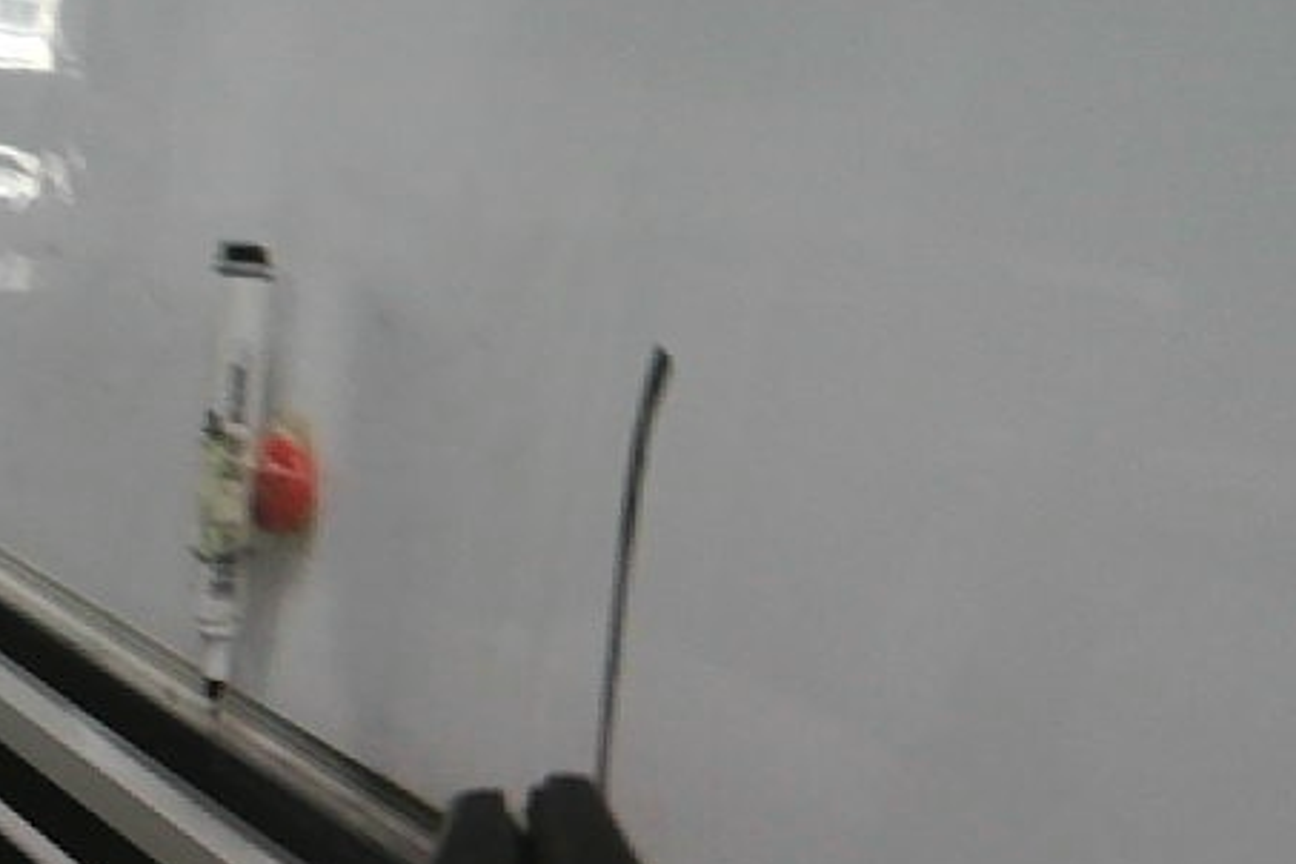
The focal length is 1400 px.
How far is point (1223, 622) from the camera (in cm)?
24.4
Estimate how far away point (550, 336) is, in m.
0.340
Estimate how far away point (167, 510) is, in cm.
46.2
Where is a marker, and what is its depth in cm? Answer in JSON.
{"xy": [238, 373], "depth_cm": 39.6}
